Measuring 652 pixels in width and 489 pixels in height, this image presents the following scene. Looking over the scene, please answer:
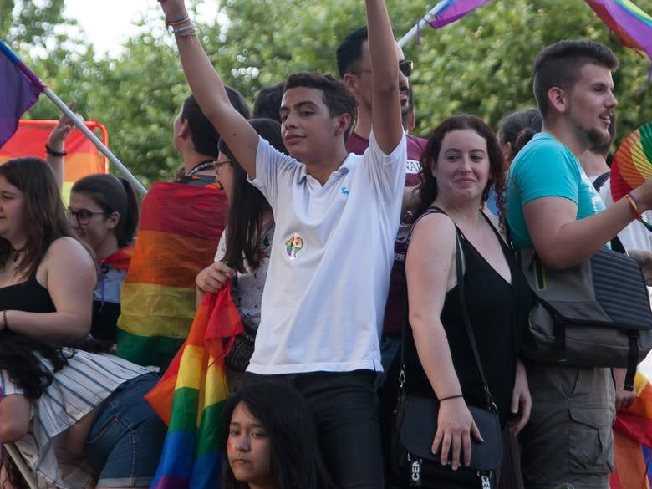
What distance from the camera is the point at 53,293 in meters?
10.6

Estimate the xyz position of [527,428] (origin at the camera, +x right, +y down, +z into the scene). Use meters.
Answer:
(0.61, 0.56, 9.00)

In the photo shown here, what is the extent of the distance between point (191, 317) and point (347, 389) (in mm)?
2295

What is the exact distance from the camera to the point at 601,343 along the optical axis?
28.6ft

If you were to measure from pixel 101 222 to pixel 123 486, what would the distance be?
7.83 ft

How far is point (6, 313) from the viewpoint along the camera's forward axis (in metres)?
10.5

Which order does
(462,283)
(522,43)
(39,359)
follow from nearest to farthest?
(462,283), (39,359), (522,43)

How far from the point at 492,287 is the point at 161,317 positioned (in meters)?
2.23

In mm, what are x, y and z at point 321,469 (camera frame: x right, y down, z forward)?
(-13, 632, 8335)

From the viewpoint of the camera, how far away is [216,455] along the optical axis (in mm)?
9478

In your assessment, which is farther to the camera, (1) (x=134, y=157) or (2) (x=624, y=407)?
(1) (x=134, y=157)

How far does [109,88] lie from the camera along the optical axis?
48609mm

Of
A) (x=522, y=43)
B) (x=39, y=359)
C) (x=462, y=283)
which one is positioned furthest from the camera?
(x=522, y=43)

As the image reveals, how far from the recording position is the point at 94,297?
1149 cm

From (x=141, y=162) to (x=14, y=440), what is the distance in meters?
35.6

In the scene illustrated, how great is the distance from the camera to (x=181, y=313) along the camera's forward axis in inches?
421

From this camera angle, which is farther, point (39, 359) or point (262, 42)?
point (262, 42)

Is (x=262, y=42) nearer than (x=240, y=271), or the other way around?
(x=240, y=271)

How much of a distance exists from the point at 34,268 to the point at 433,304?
8.70ft

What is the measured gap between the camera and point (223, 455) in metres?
9.41

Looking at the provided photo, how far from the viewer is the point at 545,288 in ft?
29.3

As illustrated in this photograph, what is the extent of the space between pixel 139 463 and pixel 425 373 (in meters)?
1.86

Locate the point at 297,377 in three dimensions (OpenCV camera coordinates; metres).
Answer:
(-0.08, 0.39, 8.66)
